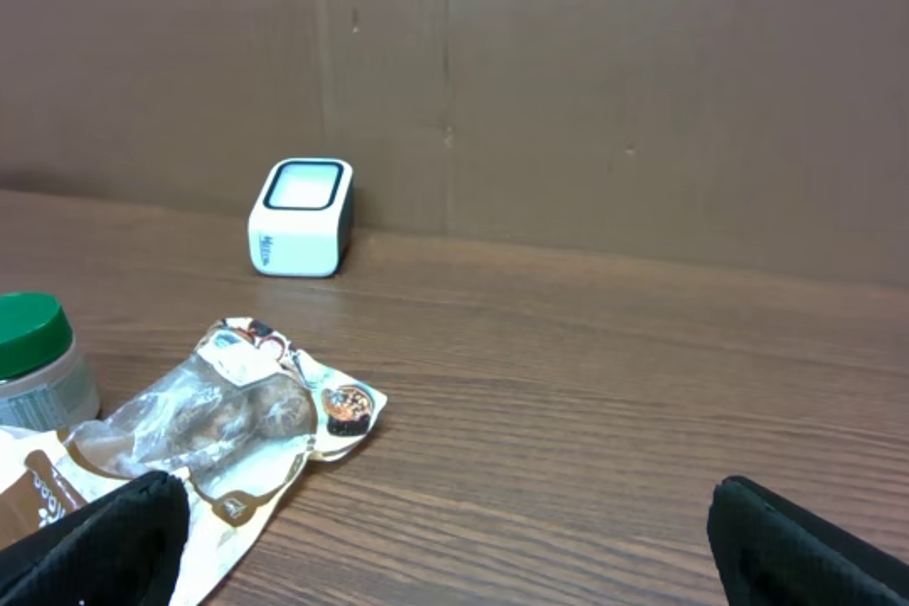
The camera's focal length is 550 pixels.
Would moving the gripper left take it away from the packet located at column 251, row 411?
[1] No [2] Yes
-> [1]
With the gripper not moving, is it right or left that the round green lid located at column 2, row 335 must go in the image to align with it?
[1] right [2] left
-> [1]
